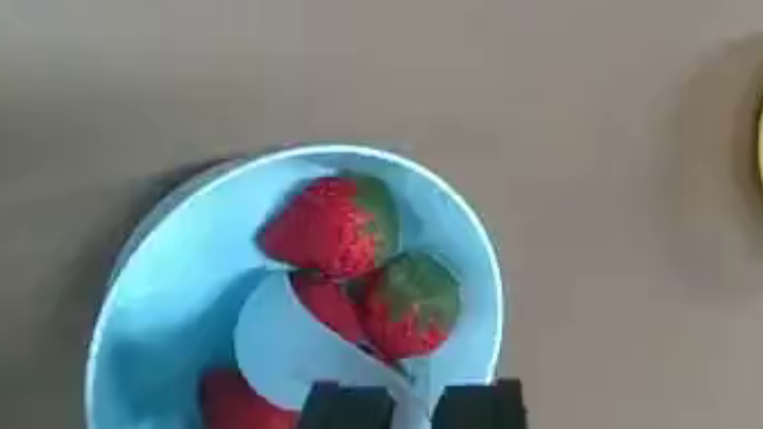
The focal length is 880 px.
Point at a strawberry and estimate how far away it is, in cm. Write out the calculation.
Pixel: (337, 230)
Edge pixels: (264, 226), (398, 226)
Size in pixels = 398 - 264 = 134 px
Physical size: about 3.9 cm
Distance = focal length * physical size / size in pixels = 880 * 3.9 / 134 = 25.6 cm
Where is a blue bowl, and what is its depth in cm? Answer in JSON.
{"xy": [189, 264], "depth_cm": 25.4}
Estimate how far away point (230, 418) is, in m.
0.24
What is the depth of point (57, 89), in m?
0.24
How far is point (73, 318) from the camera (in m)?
0.25
